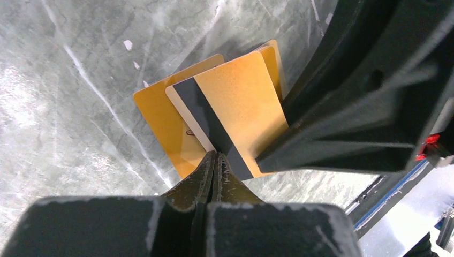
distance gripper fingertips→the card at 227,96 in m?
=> 0.045
